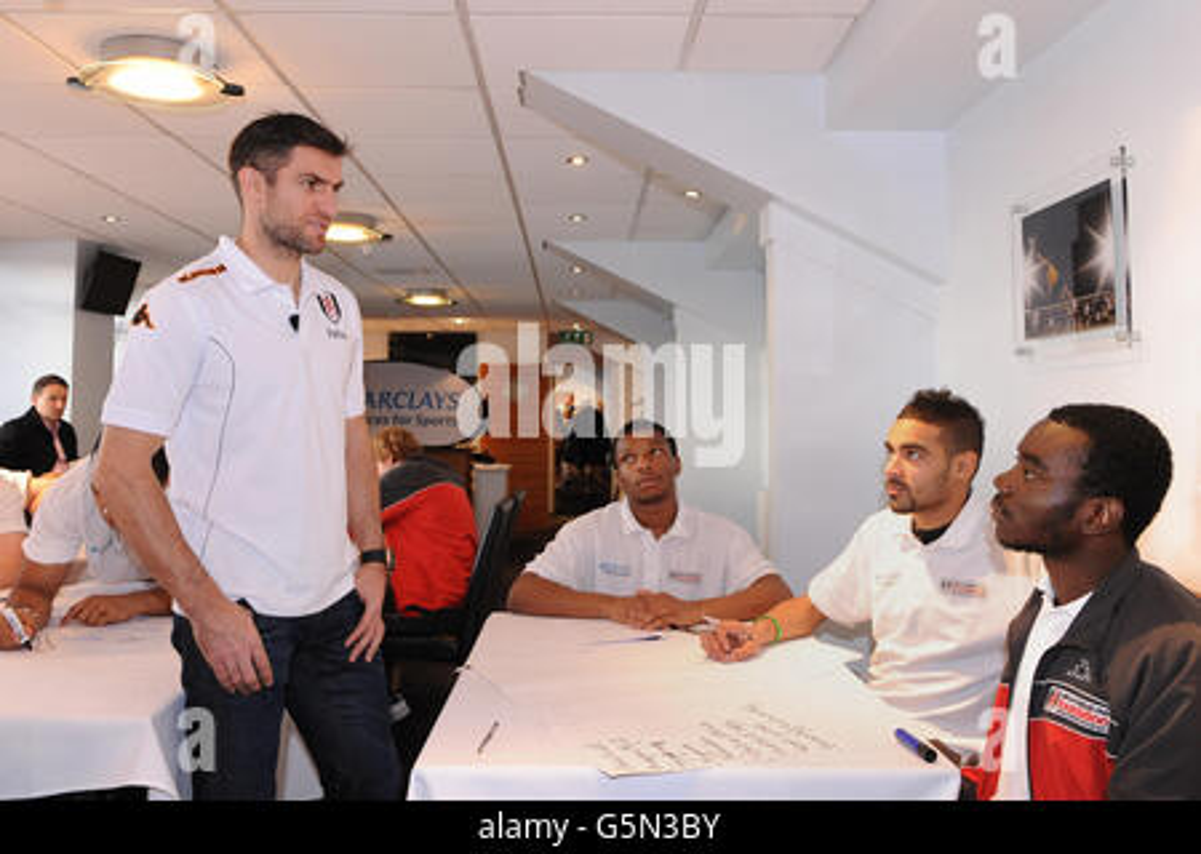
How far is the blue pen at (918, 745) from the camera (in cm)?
131.9
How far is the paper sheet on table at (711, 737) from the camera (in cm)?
134.2
